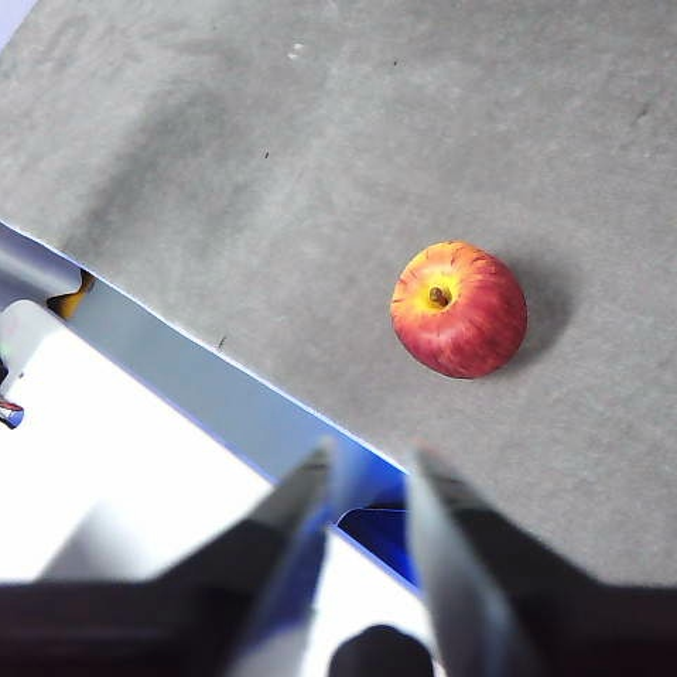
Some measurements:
Query: Measure the width of the apple @ [460, 307] from the image. Use cm. Tell me briefly.
Result: About 7.1 centimeters, judging by the image.
